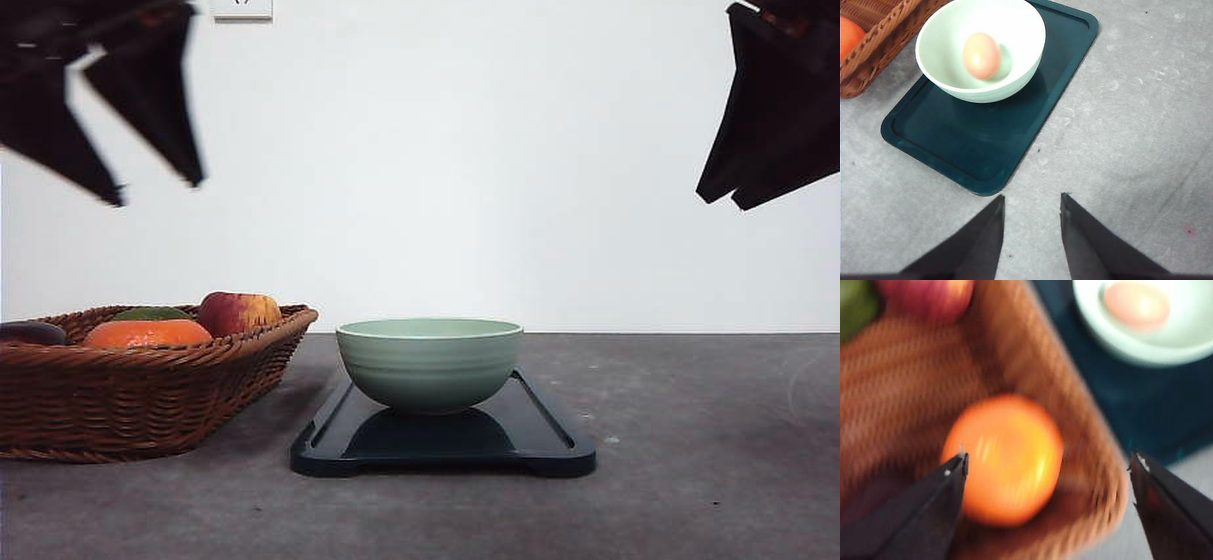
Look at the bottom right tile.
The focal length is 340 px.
The blurred egg located at [1135, 304] has a width of 0.064 metres.
The camera is separated from the basket located at [1021, 343] by 0.254 metres.
From the viewpoint of this photo, the blurred egg located at [1135, 304] is 0.314 metres away.
